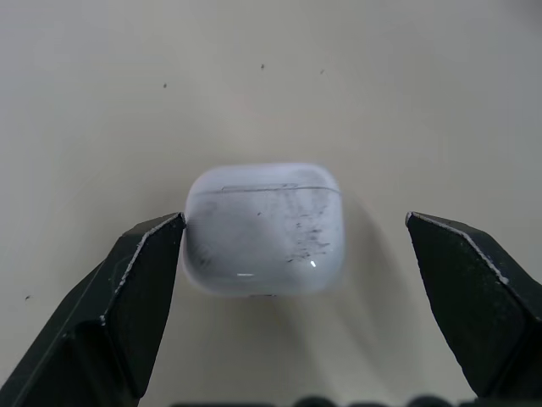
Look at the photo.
The spot at pixel (207, 216) has a depth from the camera of 96 millimeters.
The spot at pixel (278, 331) has a depth from the camera of 100 millimeters.
The spot at pixel (296, 181) has a depth from the camera of 100 millimeters.
The spot at pixel (322, 228) has a depth from the camera of 95 millimeters.
